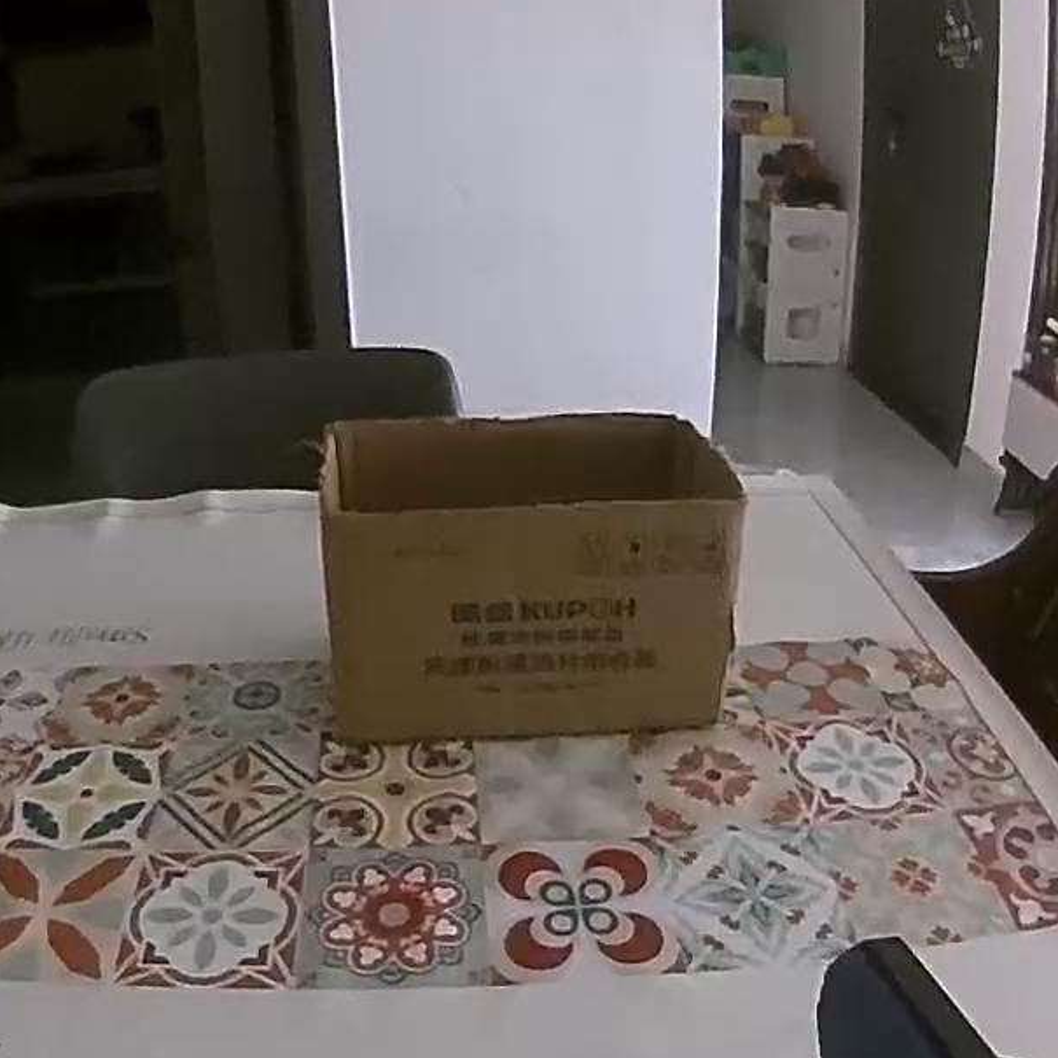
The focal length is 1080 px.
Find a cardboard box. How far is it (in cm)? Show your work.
Position in the image: (520, 577)
Opposite edges: (326, 582), (737, 571)
Span in the image = sqrt((737 - 326)^2 + (582 - 571)^2) = 411 px
Physical span ≈ 22.6 cm
Distance from the camera = focal length * physical span / span in the image = 1080 * 22.6 / 411 = 59.4 cm
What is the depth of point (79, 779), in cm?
62.3
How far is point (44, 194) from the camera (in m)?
1.753
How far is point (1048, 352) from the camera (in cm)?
222.3
